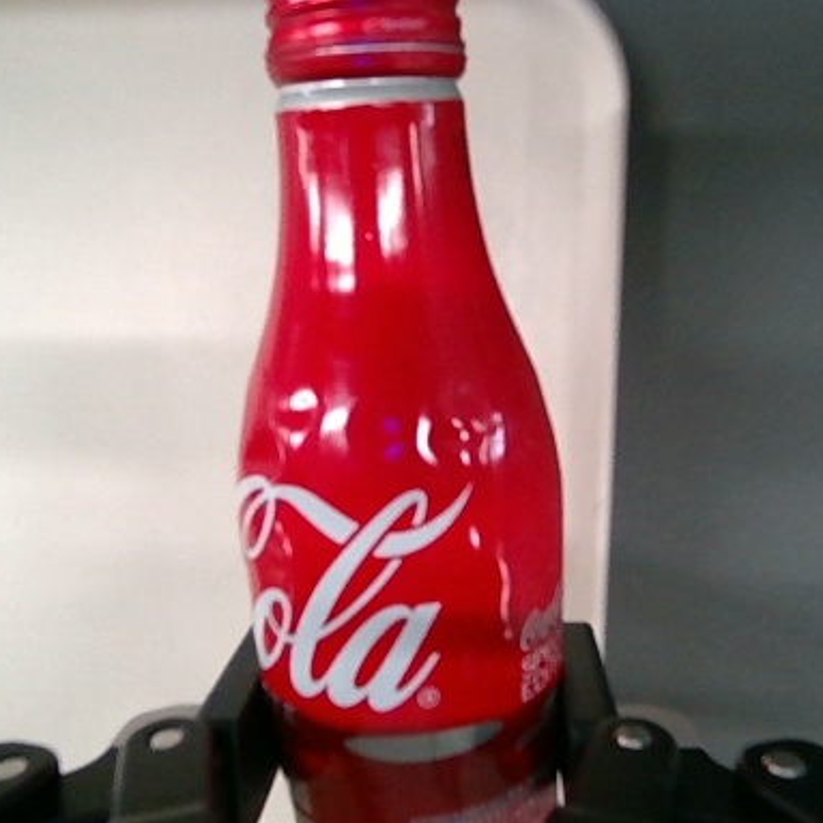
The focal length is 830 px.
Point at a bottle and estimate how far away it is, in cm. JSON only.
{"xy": [398, 463], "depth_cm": 10.3}
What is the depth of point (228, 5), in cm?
22.6
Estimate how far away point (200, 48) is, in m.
0.23
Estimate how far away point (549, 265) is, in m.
0.22
